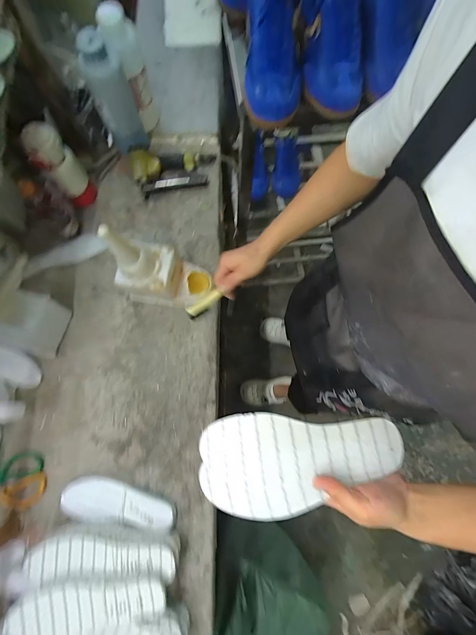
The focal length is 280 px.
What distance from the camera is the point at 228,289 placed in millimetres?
488

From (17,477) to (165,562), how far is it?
36.6 cm

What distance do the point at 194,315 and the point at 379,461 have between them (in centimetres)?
33.5

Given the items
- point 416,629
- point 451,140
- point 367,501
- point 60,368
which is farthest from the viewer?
point 416,629

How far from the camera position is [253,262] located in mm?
473

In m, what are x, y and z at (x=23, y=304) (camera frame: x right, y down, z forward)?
(-0.431, -0.026, 0.556)

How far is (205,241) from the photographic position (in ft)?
2.383

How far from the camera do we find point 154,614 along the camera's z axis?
1.631 feet

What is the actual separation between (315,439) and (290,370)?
1021mm

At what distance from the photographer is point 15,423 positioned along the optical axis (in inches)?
24.09

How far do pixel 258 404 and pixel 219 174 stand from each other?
924mm

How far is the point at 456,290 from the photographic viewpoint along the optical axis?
0.223m

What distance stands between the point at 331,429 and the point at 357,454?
0.040m

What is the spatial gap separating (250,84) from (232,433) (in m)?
0.503

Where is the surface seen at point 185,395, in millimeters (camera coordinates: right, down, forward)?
(-123, 185, 654)

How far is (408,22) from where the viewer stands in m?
0.407

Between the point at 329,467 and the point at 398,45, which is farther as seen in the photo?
the point at 398,45

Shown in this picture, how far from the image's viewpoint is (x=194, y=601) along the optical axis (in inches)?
22.21

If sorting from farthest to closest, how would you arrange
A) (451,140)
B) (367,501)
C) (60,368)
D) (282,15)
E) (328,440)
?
(60,368) → (282,15) → (328,440) → (367,501) → (451,140)

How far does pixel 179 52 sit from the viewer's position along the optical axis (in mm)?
810

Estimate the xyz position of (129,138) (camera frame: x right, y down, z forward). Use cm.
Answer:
(-28.3, -46.8, 72.4)

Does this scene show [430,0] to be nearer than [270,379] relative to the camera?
Yes

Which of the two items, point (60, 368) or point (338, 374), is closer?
point (338, 374)
